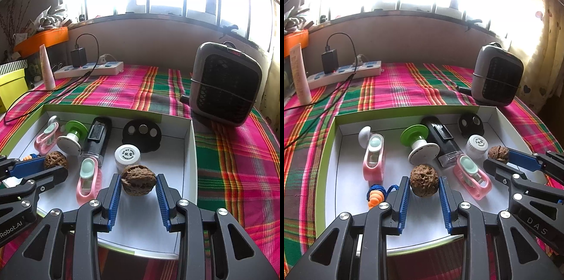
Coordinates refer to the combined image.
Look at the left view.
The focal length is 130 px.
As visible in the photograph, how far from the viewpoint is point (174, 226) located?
0.063 metres

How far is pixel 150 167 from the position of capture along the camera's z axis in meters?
0.146

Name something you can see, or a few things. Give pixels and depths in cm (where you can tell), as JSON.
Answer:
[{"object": "grey heater", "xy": [223, 84], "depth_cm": 15.6}, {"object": "plaid cloth", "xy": [245, 161], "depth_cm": 15.2}, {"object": "yellow box", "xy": [0, 92]}, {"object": "power strip", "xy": [88, 68], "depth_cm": 34.8}, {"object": "pink tube", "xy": [46, 67], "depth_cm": 25.9}]

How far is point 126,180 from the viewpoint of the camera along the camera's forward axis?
0.348 feet

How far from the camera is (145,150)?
0.496 ft

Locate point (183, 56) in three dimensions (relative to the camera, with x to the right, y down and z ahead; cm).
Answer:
(17.1, -32.5, 41.9)

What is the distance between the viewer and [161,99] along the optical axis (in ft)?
0.801

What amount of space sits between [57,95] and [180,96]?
30.0cm

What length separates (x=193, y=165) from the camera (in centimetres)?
11.4

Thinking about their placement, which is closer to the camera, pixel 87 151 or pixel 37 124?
pixel 87 151

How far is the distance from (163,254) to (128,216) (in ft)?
0.163

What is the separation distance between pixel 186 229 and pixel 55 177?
121 mm

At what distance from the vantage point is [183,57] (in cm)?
42.2

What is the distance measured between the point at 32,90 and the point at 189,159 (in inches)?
20.08

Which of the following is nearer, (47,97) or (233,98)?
(233,98)

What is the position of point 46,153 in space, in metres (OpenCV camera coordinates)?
(-0.132, 0.018, 0.151)

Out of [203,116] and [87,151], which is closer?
[87,151]

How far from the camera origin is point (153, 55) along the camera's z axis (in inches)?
17.56
